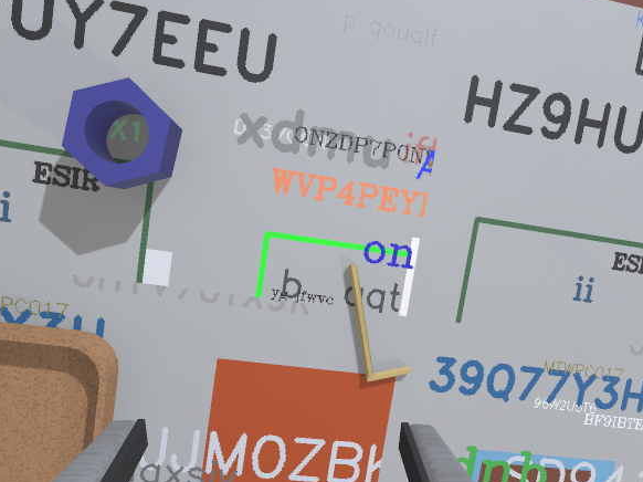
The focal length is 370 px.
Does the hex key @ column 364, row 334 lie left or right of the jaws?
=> right
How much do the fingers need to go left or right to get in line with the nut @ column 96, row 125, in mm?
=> 65 mm left
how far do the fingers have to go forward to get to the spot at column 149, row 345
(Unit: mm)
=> 55 mm
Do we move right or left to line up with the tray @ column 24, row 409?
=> left
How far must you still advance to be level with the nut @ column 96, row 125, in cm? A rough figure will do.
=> 6 cm
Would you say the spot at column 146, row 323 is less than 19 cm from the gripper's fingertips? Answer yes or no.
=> yes
